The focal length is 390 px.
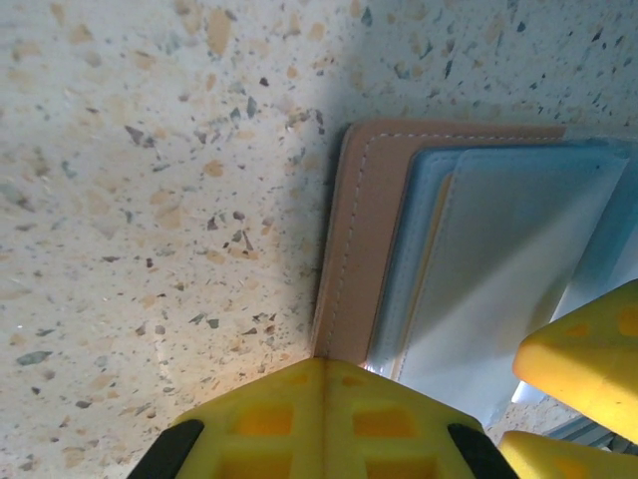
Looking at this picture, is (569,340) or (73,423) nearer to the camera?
(73,423)

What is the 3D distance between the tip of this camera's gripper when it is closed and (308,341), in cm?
1.1

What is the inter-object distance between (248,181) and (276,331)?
3.6 cm

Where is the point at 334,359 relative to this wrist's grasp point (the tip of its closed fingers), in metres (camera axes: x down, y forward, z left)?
(-0.006, -0.003, -0.002)

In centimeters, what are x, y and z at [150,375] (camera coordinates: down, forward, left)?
(2.7, 7.5, 3.3)

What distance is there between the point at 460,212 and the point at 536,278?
42mm

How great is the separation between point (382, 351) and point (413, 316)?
0.037 ft

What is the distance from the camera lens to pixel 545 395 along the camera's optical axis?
0.144m

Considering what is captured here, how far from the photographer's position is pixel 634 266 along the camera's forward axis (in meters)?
0.124

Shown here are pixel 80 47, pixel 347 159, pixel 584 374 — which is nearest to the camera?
pixel 80 47

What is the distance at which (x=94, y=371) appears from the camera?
0.069 meters

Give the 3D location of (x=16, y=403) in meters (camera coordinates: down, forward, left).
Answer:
(0.028, 0.065, 0.052)

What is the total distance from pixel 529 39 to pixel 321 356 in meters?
0.082

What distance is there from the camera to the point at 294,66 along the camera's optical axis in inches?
2.41

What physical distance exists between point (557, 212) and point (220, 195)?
0.082 m

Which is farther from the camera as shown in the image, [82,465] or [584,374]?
[584,374]

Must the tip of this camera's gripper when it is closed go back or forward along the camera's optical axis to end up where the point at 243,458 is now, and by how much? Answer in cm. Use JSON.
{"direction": "back", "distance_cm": 3.4}

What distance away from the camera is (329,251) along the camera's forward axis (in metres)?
0.077

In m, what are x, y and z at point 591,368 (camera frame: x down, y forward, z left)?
(0.032, 0.096, -0.068)

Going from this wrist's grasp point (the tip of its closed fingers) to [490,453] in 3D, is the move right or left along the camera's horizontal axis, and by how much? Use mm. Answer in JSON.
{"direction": "right", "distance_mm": 24}

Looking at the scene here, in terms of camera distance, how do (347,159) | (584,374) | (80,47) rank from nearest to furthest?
(80,47) < (347,159) < (584,374)

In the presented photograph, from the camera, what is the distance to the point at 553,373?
104 millimetres

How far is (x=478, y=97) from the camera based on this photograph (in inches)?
3.19

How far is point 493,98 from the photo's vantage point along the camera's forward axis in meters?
0.083

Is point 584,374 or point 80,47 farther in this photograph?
point 584,374

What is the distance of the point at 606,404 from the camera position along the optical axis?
3.85 inches

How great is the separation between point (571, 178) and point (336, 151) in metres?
0.060
